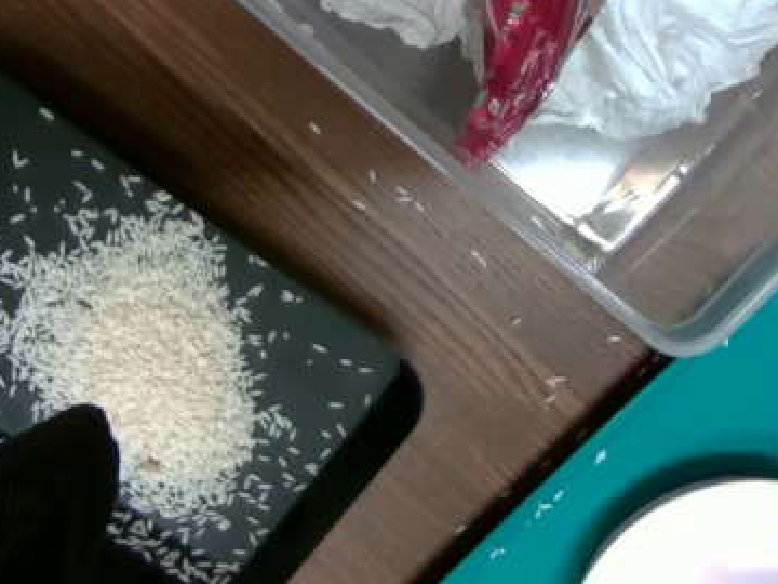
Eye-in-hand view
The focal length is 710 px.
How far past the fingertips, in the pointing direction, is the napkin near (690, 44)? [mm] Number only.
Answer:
237
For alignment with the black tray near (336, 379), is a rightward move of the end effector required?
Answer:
No
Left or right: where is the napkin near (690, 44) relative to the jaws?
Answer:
right
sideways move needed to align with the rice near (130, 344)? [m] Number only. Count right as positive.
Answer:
-0.153
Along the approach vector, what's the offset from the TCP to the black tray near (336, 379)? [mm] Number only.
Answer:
198
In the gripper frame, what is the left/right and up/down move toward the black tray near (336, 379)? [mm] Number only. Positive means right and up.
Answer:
-57, -159
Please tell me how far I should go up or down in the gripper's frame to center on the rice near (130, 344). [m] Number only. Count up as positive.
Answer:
-0.136
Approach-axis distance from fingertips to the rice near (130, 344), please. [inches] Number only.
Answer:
7.7
